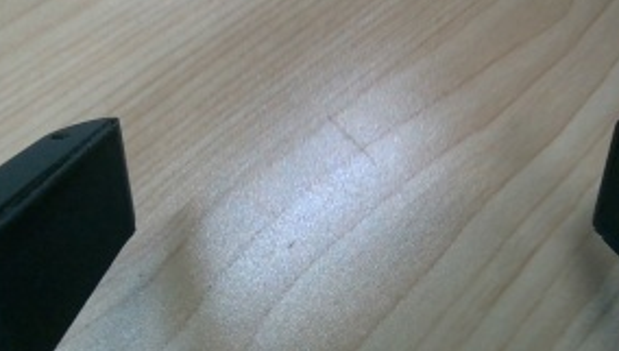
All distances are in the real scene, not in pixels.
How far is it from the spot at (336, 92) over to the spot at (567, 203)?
0.064 m.
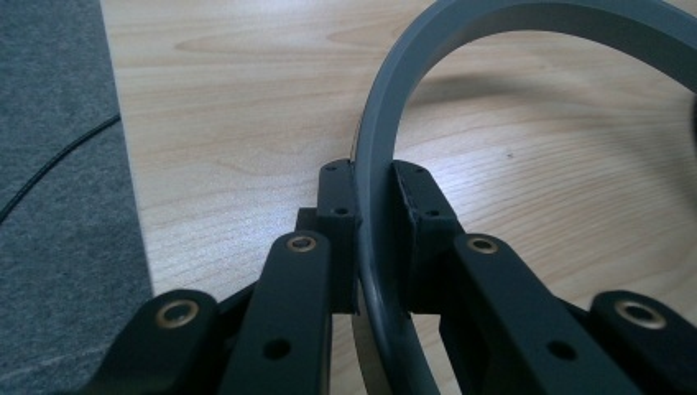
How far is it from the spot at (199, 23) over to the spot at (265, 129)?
0.066 m.
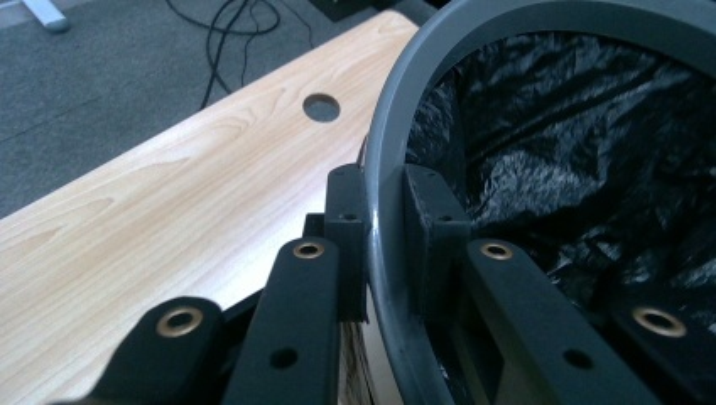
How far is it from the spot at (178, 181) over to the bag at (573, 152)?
0.364 m.
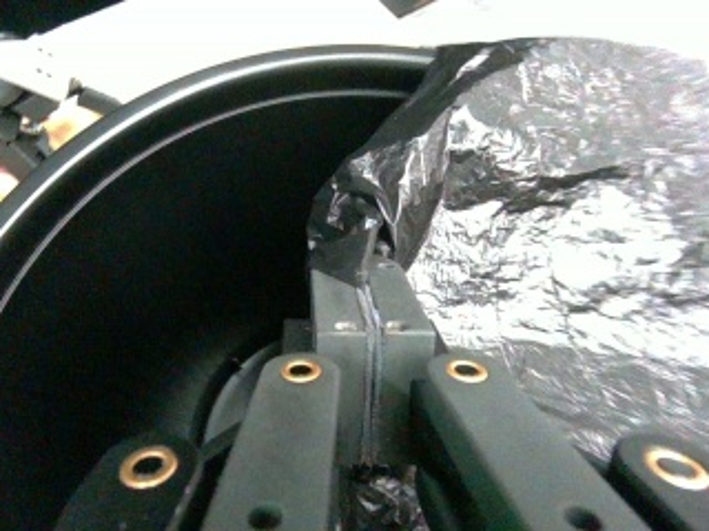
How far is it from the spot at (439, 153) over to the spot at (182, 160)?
0.096 m.
